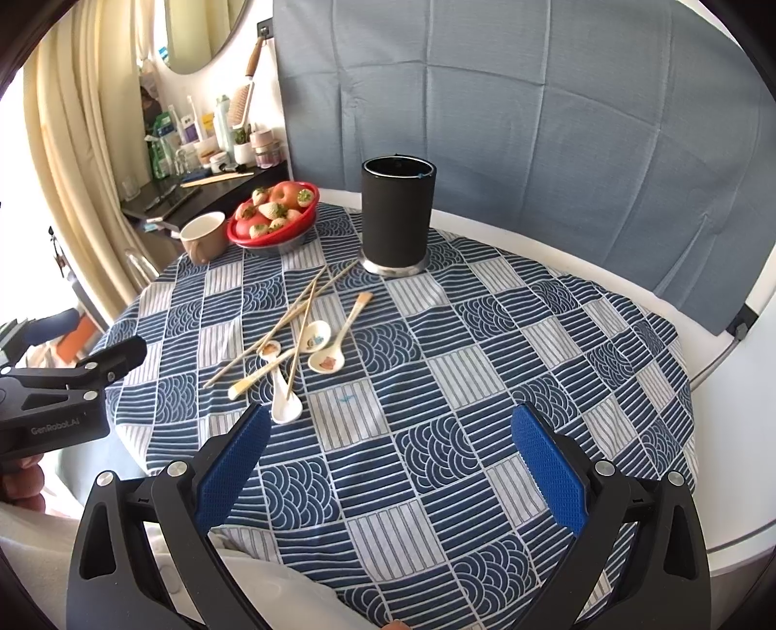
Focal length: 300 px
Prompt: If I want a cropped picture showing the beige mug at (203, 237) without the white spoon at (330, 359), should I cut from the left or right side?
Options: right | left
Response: right

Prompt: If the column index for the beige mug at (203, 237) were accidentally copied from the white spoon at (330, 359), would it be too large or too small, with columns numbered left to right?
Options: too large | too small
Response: too large

